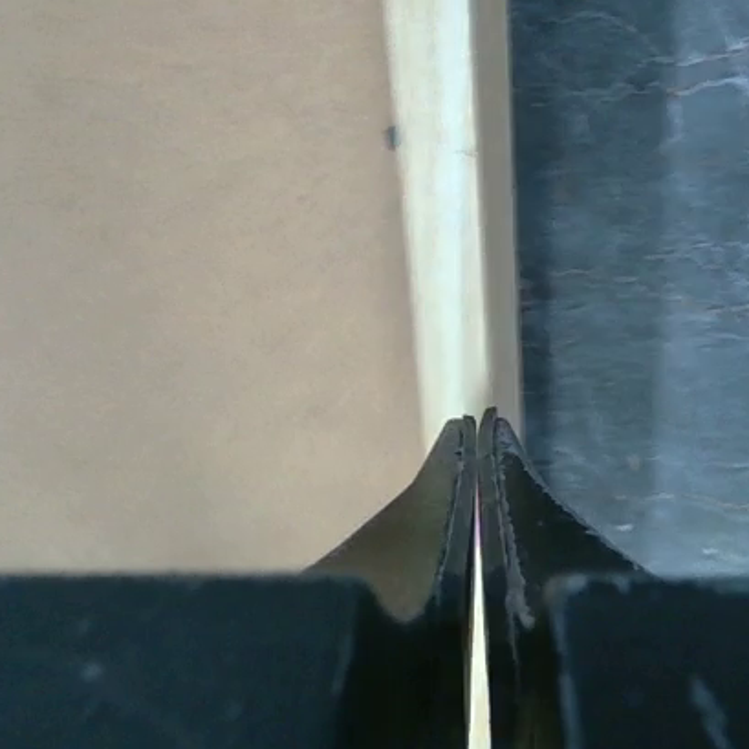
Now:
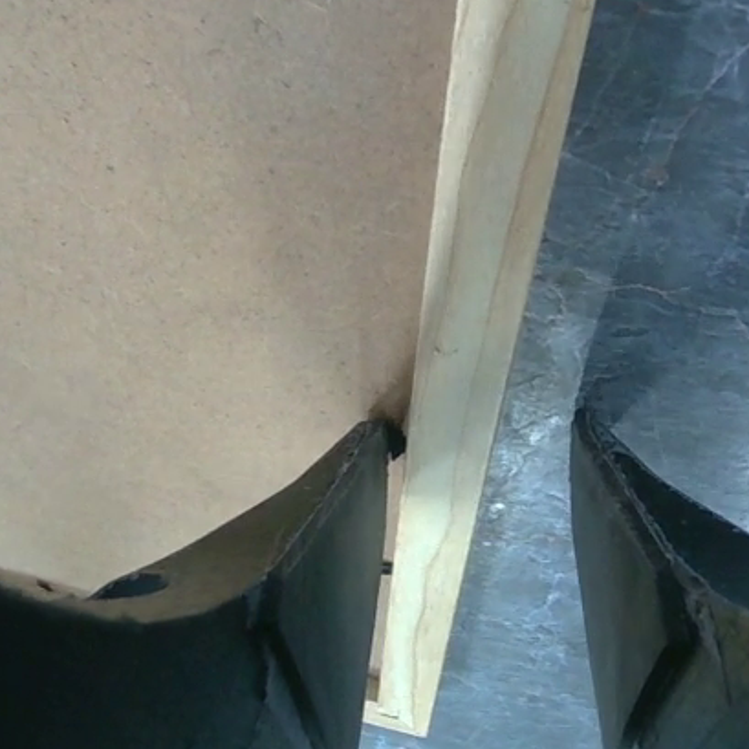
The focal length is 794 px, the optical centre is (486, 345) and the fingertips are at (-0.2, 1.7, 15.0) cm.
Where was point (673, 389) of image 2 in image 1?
[615, 344]
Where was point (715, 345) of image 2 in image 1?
[630, 305]
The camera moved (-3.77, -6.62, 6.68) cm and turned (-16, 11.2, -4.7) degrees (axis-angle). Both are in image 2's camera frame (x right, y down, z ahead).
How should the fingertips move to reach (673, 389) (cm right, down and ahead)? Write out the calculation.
In image 1: (615, 344)
Lens distortion: small
With the camera's turn undone = (615, 344) rotated by (16, -11.2, 4.7) degrees = (469, 122)
Disparity in y = 122 - 389 = -267 px
Pixels from centre = 122 - 345 = -223 px
Depth = (focal length * move down - pixels from centre * move ahead) / disparity = (794 * (-6.62) - (-223) * 6.68) / (-267) = (-5256.28 - (-1489.64)) / (-267) = -3766.64 / (-267) = 14.1 cm
Right of the camera = (x - centre x) * depth / focal length = (673 - 486) * 14.1 / 794 = 3.3 cm
Down from the camera = (y - centre y) * depth / focal length = (389 - 345) * 14.1 / 794 = 0.8 cm
From the fingertips = (right, down, depth) - fingertips = (3.3, 0.8, 14.1) - (-0.2, 1.7, 15.0) = (3.5, -0.9, -0.9) cm
Between the fingers? maybe
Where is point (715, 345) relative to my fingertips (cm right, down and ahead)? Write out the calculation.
In image 1: (630, 305)
Lens distortion: small
With the camera's turn undone = (630, 305) rotated by (16, -11.2, 4.7) degrees = (488, 82)
Disparity in y = 82 - 345 = -263 px
Pixels from centre = 82 - 345 = -263 px
Depth = (focal length * move down - pixels from centre * move ahead) / disparity = (794 * (-6.62) - (-263) * 6.68) / (-263) = (-5256.28 - (-1756.84)) / (-263) = -3499.44 / (-263) = 13.3 cm
Right of the camera = (x - centre x) * depth / focal length = (715 - 486) * 13.3 / 794 = 3.8 cm
Down from the camera = (y - centre y) * depth / focal length = (345 - 345) * 13.3 / 794 = 0.0 cm
From the fingertips = (right, down, depth) - fingertips = (3.8, 0.0, 13.3) - (-0.2, 1.7, 15.0) = (4.0, -1.7, -1.7) cm
Between the fingers? no
